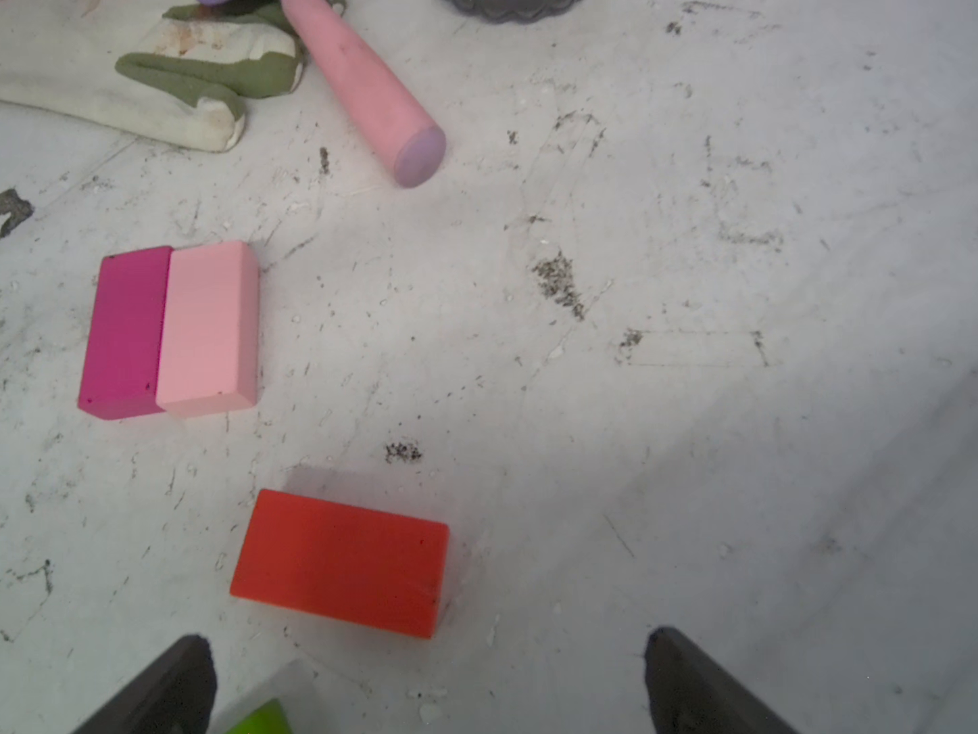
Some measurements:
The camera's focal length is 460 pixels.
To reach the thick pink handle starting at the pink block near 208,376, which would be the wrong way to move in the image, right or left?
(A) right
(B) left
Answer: (B)
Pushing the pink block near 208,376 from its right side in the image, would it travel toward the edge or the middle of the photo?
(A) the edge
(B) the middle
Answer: (A)
